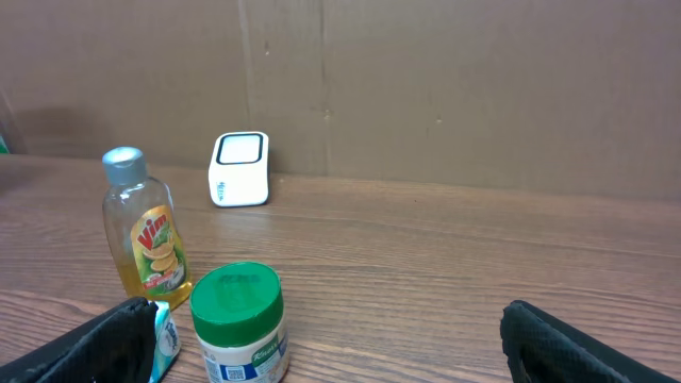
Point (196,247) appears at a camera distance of 17.7 in.
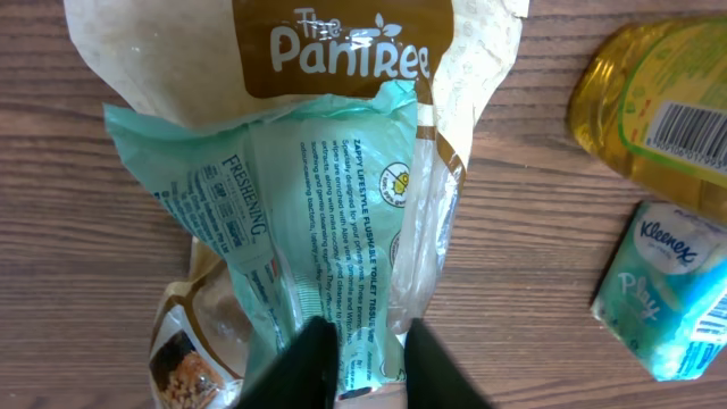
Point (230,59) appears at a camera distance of 4.2 in.
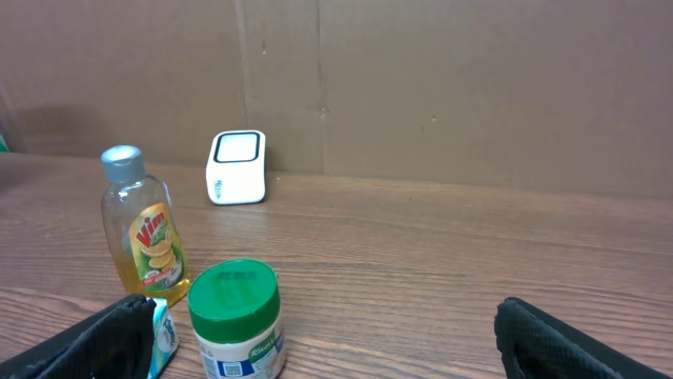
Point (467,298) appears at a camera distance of 13.9 in.
